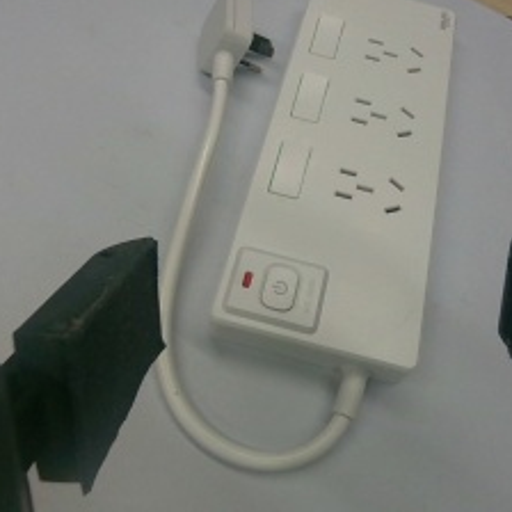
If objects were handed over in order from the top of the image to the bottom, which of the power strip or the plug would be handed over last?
the power strip
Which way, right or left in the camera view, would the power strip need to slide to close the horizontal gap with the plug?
left
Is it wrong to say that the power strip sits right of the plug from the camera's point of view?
no
